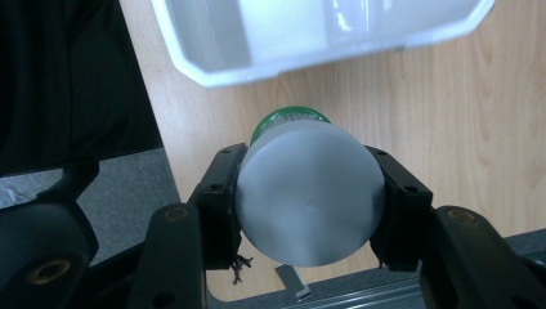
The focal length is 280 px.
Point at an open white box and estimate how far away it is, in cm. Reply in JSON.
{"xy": [271, 71], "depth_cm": 27.3}
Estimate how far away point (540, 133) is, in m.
0.327
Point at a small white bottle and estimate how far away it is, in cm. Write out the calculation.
Position in the image: (309, 193)
Endpoints: (238, 176), (382, 212)
Span in pixels = sqrt((382 - 238)**2 + (212 - 176)**2) = 148 px
Real span ~ 4.2 cm
Depth = focal length * real span / span in pixels = 280 * 4.2 / 148 = 7.9 cm
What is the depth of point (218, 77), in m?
0.269
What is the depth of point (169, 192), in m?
0.918
